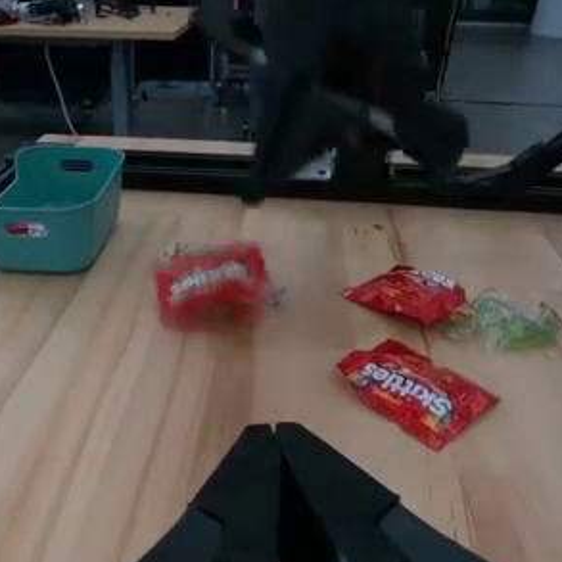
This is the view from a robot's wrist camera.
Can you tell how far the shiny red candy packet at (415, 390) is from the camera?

around 36.2 centimetres

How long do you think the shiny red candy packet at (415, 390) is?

around 8.2 centimetres

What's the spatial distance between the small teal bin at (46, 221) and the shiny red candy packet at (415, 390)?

around 28.7 centimetres

